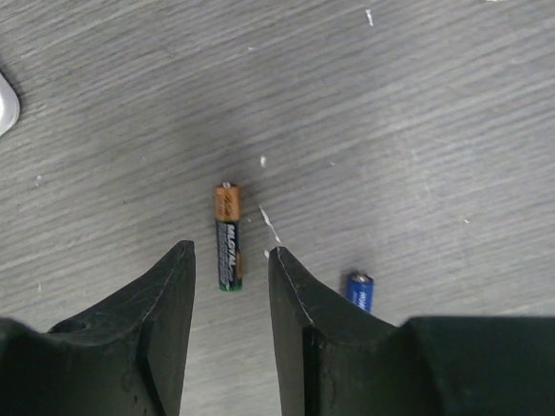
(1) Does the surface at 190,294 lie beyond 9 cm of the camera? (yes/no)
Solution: Yes
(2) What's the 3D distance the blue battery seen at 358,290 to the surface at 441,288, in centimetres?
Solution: The real-world distance between the blue battery seen at 358,290 and the surface at 441,288 is approximately 3.5 cm.
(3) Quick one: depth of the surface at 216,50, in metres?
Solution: The estimated depth of the surface at 216,50 from the camera is 0.151 m.
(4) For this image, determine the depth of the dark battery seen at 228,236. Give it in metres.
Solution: The dark battery seen at 228,236 is at a depth of 0.159 m.
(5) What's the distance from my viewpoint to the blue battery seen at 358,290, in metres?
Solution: Measured from the camera, the blue battery seen at 358,290 is 0.162 m away.
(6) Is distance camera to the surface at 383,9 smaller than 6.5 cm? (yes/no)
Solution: No
